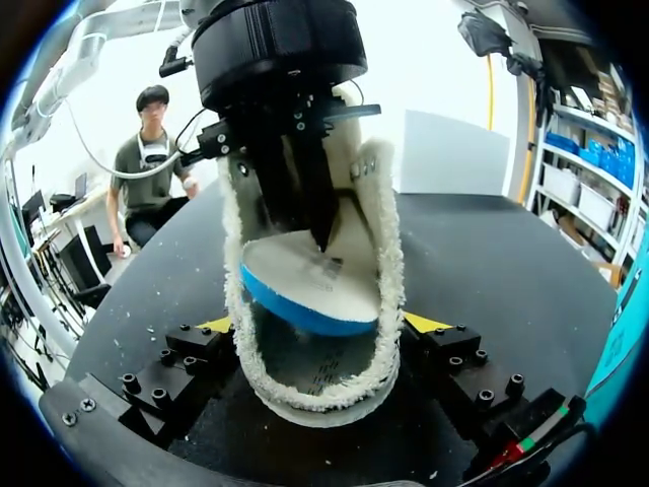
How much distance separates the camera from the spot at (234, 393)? 8.3 cm
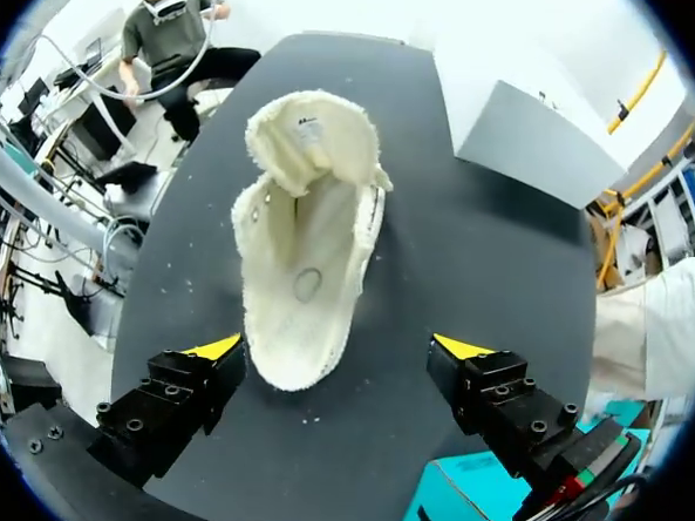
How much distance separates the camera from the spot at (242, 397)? 19.7 cm
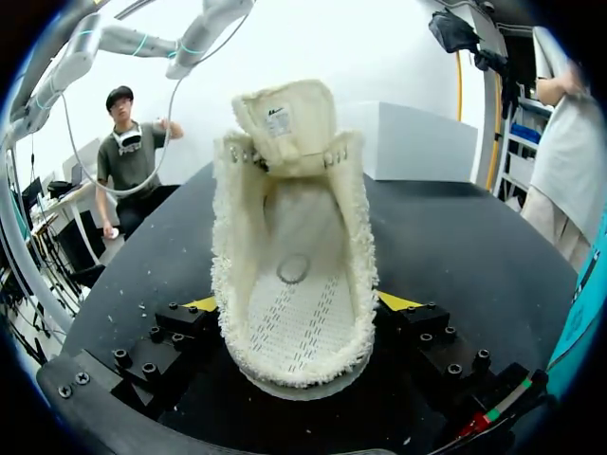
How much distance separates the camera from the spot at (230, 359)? 8.5 cm
